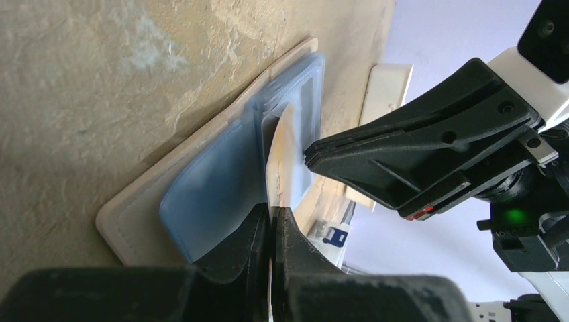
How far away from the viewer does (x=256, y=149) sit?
0.464ft

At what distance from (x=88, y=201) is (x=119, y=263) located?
2.6cm

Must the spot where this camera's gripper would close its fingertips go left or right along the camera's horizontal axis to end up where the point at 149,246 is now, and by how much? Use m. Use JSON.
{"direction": "left", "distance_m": 0.038}

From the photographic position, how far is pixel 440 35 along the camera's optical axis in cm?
57.2

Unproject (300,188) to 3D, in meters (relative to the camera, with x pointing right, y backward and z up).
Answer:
(0.008, -0.193, -0.018)

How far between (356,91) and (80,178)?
369 millimetres

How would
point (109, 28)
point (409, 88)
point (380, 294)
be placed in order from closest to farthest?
point (380, 294), point (109, 28), point (409, 88)

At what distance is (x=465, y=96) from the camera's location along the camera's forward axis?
0.569 feet

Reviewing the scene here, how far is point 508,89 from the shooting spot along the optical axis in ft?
0.531

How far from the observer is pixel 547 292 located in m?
0.302

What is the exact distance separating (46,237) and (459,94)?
0.203 meters

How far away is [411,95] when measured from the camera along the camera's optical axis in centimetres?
64.8

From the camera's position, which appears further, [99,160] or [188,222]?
[188,222]

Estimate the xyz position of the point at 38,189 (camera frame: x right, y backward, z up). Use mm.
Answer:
(-55, -63, -6)

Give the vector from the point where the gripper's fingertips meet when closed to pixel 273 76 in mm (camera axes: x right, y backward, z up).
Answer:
(0, -1, 68)

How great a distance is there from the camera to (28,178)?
6.1 cm

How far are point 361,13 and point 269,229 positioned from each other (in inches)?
11.01

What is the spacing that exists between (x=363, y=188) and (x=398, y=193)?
0.030 m

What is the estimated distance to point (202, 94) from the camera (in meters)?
0.106

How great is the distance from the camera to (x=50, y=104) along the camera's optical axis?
0.200 ft

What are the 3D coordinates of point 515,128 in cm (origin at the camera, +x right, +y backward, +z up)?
(12.7, -16.0, 1.9)

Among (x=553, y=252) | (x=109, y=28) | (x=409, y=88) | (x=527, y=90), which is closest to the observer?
(x=109, y=28)

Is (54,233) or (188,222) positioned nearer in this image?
(54,233)

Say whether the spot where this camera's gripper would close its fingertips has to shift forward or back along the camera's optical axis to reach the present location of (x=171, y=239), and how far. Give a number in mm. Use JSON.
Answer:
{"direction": "back", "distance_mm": 44}

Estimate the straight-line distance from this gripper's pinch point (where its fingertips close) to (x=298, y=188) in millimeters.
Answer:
44

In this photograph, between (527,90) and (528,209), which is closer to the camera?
(527,90)

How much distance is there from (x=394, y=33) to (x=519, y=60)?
477mm
